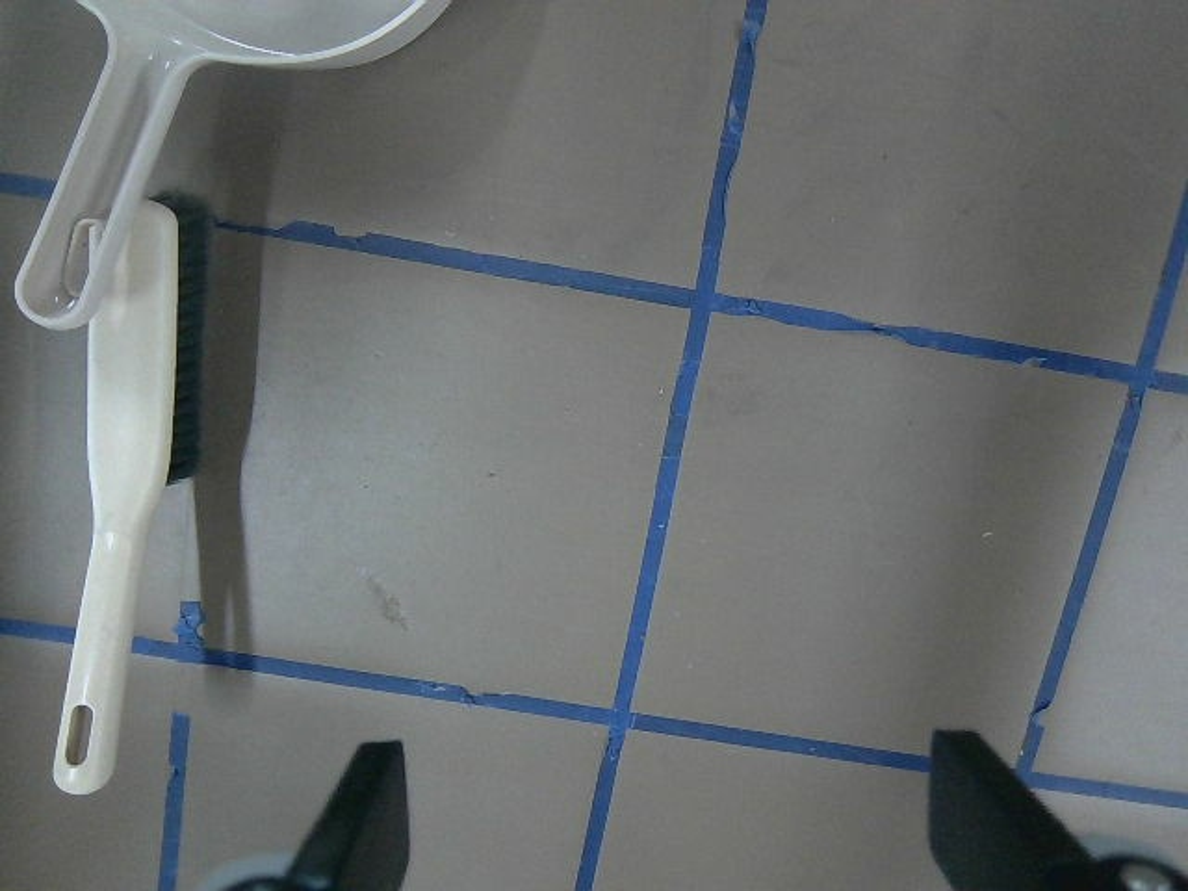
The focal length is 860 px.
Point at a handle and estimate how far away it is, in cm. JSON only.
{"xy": [64, 279], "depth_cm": 36.5}
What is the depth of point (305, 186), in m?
0.431
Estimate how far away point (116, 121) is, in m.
0.361
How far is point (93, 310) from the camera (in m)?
0.369
